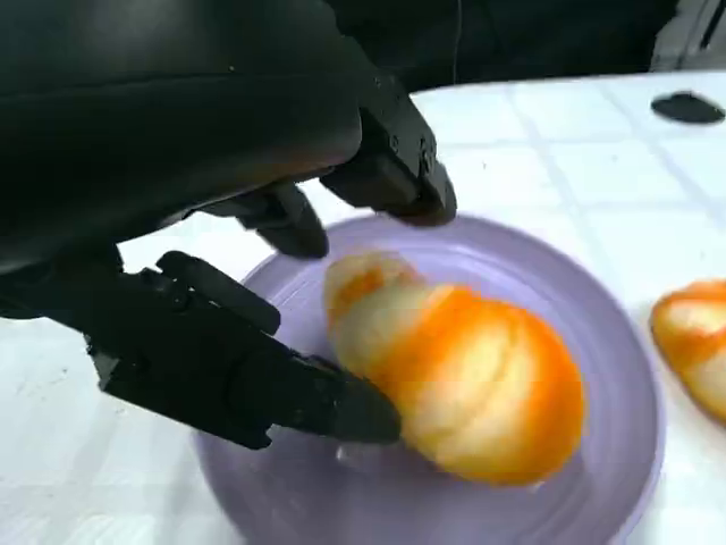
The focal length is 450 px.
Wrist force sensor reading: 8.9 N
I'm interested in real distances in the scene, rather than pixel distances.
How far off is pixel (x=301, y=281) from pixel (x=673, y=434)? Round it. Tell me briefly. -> Roughly 19 cm in a straight line.
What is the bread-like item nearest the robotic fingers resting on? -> It is resting on a purple plate.
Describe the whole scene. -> A black robotic hand reaches in from the left over a round purple plate holding a bread-like item in orange and cream tones. The plate sits on a white surface with a grid pattern. Another similar item is partly visible at the right edge, and a small dark object lies near the upper right.
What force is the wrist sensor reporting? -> The wrist sensor is reporting 8.9 N.
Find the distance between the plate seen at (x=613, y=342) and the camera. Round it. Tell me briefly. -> Maybe 20 cm.
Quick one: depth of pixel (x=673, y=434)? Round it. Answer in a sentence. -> I'd estimate 19 cm.
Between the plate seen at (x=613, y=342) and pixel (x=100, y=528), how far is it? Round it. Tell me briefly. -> Approximately 23 cm.
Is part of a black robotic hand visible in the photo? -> Yes, it is.
